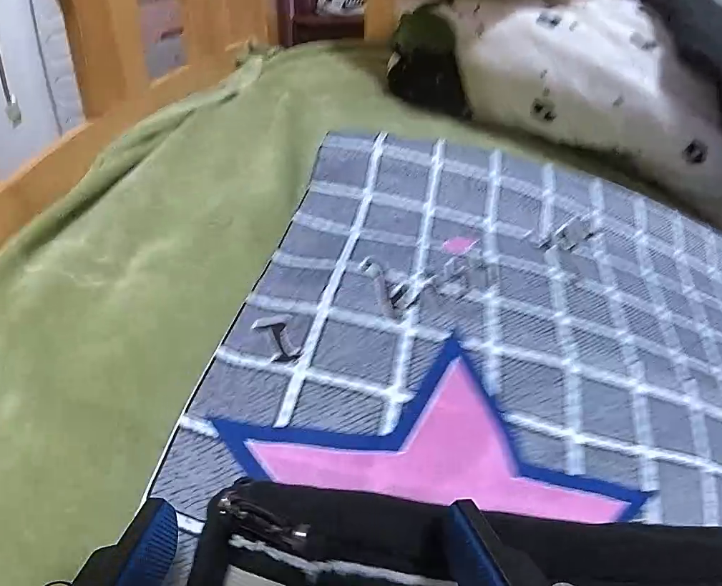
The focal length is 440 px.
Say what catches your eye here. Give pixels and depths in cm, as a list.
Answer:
- green bed cover (67, 324): 20.3 cm
- pink star (431, 452): 16.3 cm
- checked blanket (532, 324): 22.4 cm

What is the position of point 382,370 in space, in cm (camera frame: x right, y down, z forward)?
(1.0, 3.4, 19.3)

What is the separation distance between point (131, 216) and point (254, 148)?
12.2cm

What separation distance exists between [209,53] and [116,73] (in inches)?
10.10

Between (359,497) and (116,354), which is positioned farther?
(116,354)

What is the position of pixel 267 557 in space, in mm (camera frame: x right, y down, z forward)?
(-24, 69, 100)

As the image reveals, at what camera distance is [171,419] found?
164 mm

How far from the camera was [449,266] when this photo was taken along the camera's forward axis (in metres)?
0.255

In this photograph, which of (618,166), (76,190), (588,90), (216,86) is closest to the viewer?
(76,190)

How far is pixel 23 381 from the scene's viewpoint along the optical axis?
0.559 feet

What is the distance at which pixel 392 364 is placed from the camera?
7.72 inches

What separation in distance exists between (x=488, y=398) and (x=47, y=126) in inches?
14.71

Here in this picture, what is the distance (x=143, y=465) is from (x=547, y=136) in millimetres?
475

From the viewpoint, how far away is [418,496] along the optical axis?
5.86 inches

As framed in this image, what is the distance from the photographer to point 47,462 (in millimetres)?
141

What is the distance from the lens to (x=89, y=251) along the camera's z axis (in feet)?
0.827

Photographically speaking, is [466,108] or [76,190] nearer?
[76,190]

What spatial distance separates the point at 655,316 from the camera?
0.244 meters
